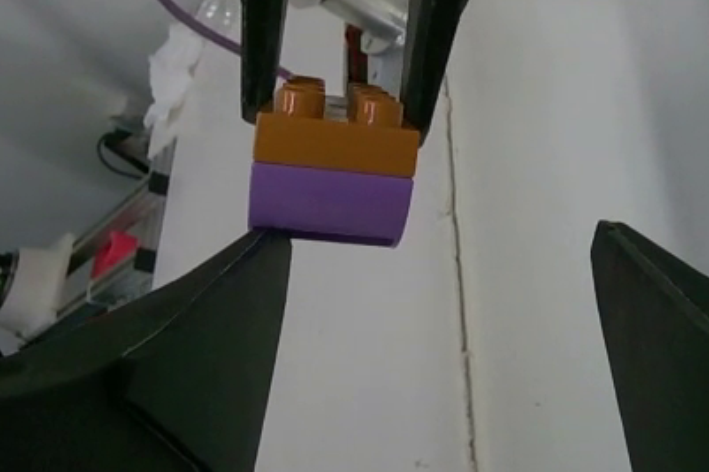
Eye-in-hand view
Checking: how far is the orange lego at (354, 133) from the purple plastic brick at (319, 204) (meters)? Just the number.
0.016
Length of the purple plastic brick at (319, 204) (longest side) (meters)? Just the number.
0.031
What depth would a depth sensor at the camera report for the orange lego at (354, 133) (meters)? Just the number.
0.134
